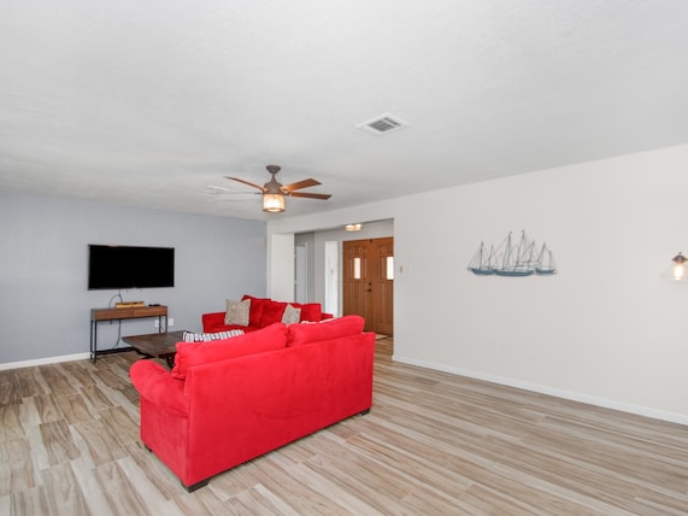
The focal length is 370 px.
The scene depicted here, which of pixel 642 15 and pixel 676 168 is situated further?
pixel 676 168

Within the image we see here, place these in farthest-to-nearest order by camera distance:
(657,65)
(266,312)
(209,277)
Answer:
(209,277) > (266,312) > (657,65)

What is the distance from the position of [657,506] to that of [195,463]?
9.15 ft

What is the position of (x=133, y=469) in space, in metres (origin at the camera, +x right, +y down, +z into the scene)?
(-1.46, 1.46, 2.57)

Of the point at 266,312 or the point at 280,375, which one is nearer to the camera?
the point at 280,375

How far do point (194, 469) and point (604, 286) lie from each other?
13.1ft

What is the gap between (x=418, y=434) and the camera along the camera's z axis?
3.07 metres

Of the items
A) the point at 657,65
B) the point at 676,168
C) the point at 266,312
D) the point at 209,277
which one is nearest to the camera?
the point at 657,65

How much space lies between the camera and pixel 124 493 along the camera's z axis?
2.30 meters

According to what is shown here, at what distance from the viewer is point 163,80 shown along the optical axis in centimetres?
218

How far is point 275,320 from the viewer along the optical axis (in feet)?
18.6

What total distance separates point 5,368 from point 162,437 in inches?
172

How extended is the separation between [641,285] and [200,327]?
22.2 feet

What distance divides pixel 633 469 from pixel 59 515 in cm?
365

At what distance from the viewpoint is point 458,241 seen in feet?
15.9

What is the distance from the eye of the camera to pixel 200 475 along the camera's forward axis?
7.67ft

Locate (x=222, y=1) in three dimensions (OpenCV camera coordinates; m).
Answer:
(-0.51, -1.07, 1.55)

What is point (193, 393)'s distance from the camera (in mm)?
2278

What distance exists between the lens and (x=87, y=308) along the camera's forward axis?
19.2ft

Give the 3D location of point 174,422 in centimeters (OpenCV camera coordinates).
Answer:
(-110, 107, 240)

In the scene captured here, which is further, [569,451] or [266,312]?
[266,312]

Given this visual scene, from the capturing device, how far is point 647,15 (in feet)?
5.27

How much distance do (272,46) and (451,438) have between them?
305 cm
